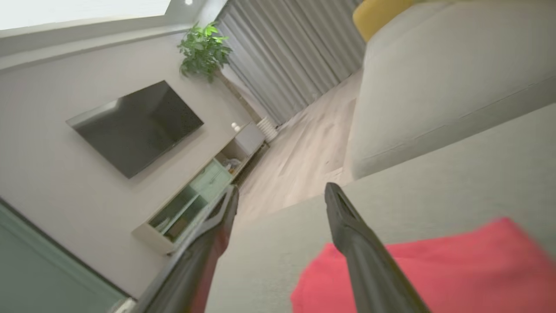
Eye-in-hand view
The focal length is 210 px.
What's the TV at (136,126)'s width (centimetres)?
70.6 cm.
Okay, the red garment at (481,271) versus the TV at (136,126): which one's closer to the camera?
The red garment.
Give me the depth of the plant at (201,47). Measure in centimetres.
280.2 cm.
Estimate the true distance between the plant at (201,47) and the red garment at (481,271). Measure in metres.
3.388 m.
